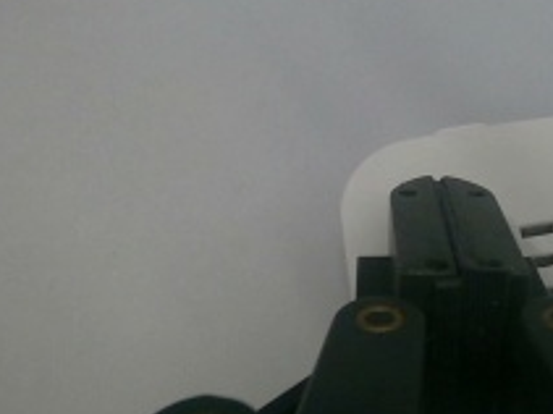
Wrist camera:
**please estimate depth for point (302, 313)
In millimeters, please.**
around 141 millimeters

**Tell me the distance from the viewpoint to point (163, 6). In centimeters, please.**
around 18.0 centimeters

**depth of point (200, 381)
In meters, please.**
around 0.139 meters

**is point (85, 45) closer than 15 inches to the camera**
yes

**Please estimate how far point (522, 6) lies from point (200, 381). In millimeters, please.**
around 139 millimeters

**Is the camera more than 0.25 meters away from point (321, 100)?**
no

